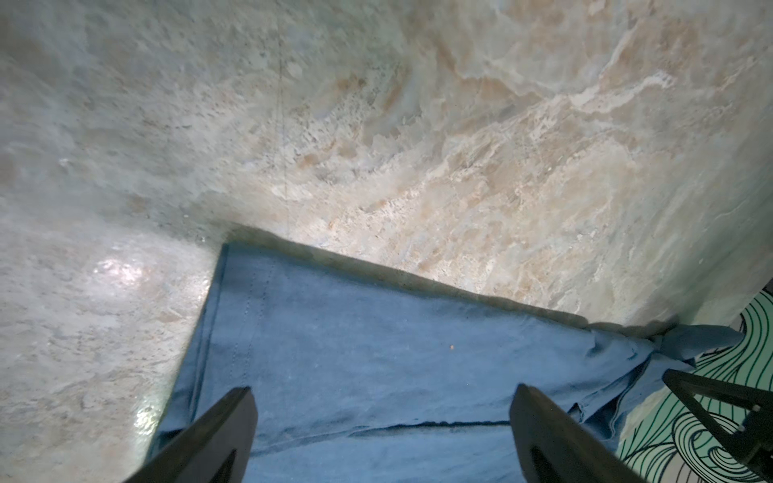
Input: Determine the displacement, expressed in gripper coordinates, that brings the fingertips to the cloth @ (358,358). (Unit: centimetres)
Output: 1.5 cm to the left / 4.8 cm down / 5.9 cm forward.
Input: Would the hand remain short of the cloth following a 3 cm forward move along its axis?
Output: Yes.
